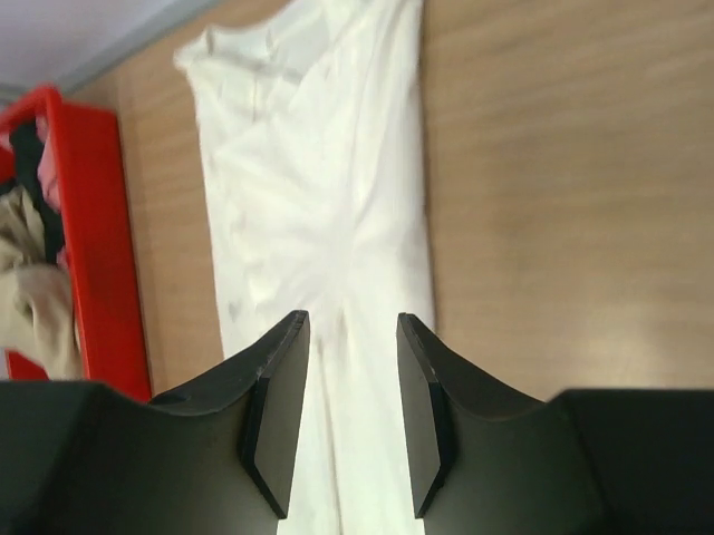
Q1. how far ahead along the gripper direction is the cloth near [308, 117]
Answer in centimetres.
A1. Estimated 22.8 centimetres.

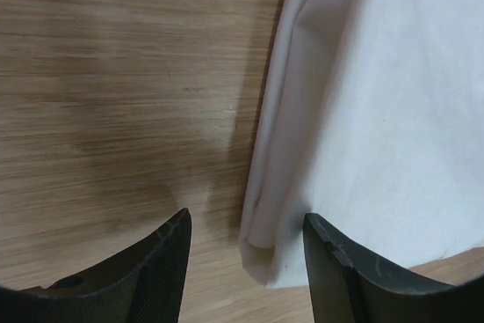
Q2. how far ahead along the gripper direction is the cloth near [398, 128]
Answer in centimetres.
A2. Estimated 4.8 centimetres.

